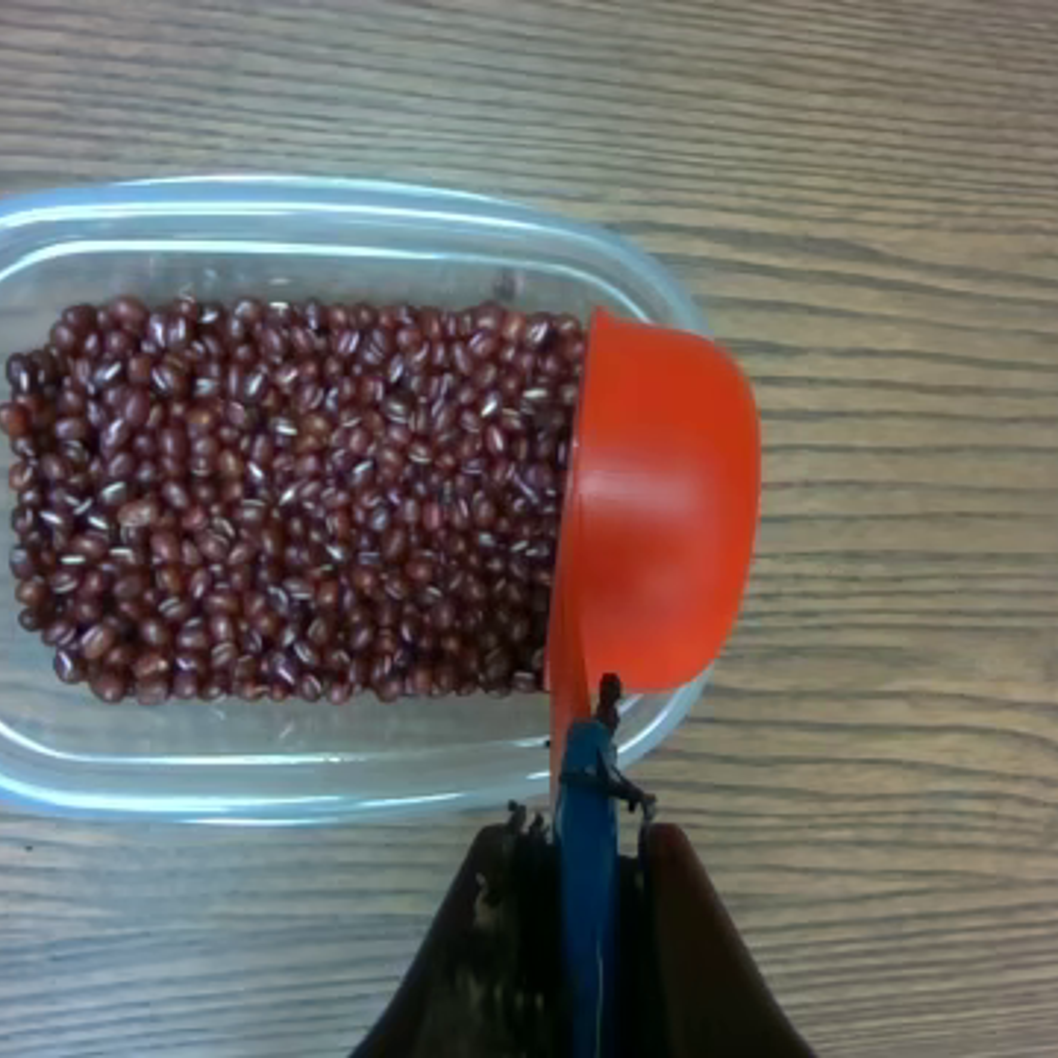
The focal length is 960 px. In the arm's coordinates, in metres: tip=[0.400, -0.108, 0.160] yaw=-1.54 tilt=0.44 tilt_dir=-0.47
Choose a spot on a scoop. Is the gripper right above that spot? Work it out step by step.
Scoop: at (662, 465)
Spot straight below the gripper: (610, 875)
Gap right in the image ~ 0.018 m
Gap up in the image ~ 0.041 m
Image right, in the arm's axes = (cos(yaw), sin(yaw)) = (cos(-1.54), sin(-1.54)) = (0.031, -1.000)
Image up, in the arm's axes = (-sin(yaw), cos(yaw)) = (1.000, 0.031)
Move = gap right * image right + gap up * image up = 0.018 * (0.031, -1.000) + 0.041 * (1.000, 0.031) = (0.042, -0.017) m
New position = tip + move = (0.400, -0.108) + (0.042, -0.017) = (0.442, -0.125) m
Distance to move = sqrt(0.042**2 + (-0.017)**2) = 0.045 m
Lined up (within 0.02 m)? 0.045 >= 0.02, so no
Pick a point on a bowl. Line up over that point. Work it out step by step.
Bowl: at (218, 236)
Spot straight below the gripper: (610, 875)
Gap right in the image ~ -0.053 m
Gap up in the image ~ 0.085 m
Image right, in the arm's axes = (cos(yaw), sin(yaw)) = (cos(-1.54), sin(-1.54)) = (0.031, -1.000)
Image up, in the arm's axes = (-sin(yaw), cos(yaw)) = (1.000, 0.031)
Move = gap right * image right + gap up * image up = -0.053 * (0.031, -1.000) + 0.085 * (1.000, 0.031) = (0.083, 0.056) m
New position = tip + move = (0.400, -0.108) + (0.083, 0.056) = (0.483, -0.052) m
Distance to move = sqrt(0.083**2 + 0.056**2) = 0.100 m
Lined up to begin with (within 0.02 m)? 0.100 >= 0.02, so no
